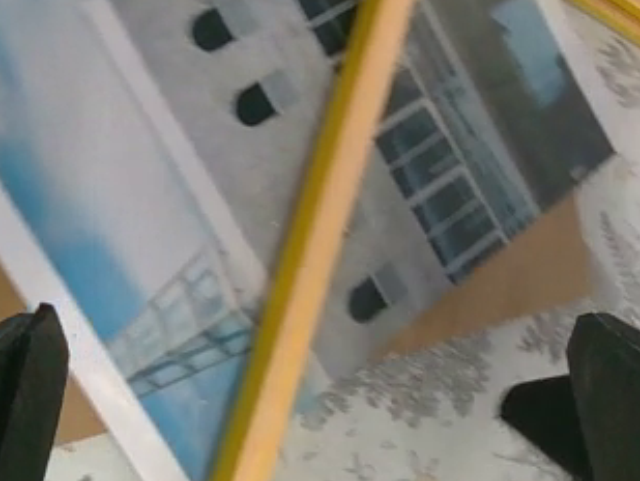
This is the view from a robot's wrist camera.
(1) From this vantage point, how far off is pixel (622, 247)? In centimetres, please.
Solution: ~46.7 cm
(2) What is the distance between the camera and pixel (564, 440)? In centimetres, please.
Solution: ~29.6 cm
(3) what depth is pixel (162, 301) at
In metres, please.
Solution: ~0.347 m
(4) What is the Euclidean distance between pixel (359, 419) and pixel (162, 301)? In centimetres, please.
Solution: ~10.4 cm
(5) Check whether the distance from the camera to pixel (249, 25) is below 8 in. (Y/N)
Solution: N
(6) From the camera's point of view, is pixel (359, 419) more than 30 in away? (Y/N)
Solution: N
